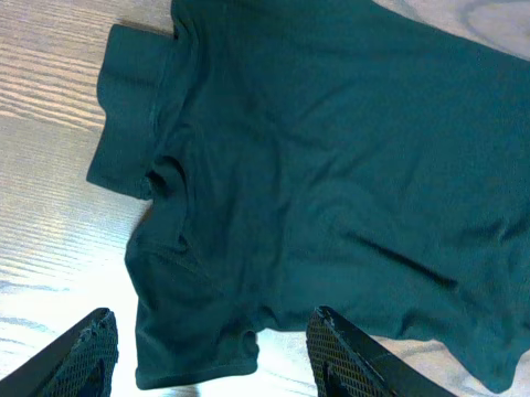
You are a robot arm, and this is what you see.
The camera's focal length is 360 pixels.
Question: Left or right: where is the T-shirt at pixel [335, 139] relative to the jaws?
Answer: Right

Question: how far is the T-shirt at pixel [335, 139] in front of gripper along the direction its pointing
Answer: About 363 millimetres

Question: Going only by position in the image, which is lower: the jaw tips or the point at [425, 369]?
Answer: The point at [425, 369]

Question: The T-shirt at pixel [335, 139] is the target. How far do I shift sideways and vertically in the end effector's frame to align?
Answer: Right: 152 millimetres / down: 58 millimetres

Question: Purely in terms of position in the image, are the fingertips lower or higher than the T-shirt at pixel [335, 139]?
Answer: Lower

